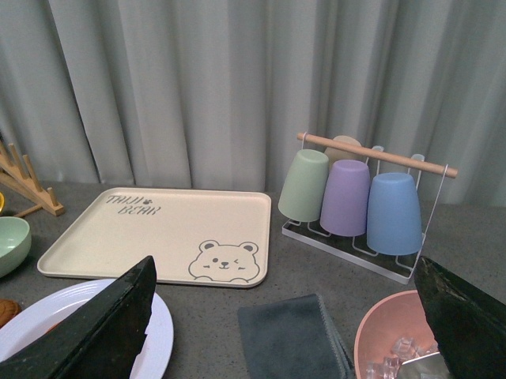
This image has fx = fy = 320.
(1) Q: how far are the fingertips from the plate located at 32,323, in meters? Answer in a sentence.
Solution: The plate located at 32,323 sits 0.438 m from the gripper's fingertips.
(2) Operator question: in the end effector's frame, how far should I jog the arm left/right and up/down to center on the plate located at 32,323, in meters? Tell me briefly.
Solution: You'd move 0.289 m left and 0.273 m down.
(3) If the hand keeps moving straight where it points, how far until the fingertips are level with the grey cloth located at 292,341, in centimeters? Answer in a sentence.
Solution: The grey cloth located at 292,341 lies ahead of the gripper tips, along the gripper axis, by 17.2 cm.
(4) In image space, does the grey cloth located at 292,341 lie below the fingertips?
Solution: Yes.
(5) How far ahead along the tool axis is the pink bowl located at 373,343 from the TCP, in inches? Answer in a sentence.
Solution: The along-axis distance from the fingertips to the pink bowl located at 373,343 works out to 5.3 in.
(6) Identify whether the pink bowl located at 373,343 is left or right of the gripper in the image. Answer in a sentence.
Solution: The pink bowl located at 373,343 lies to the gripper's right.
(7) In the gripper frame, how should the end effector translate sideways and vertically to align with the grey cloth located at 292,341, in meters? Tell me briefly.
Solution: Move the gripper 0.041 m right and 0.289 m down.
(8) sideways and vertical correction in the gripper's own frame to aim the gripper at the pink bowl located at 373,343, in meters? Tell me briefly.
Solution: You'd move 0.121 m right and 0.238 m down.
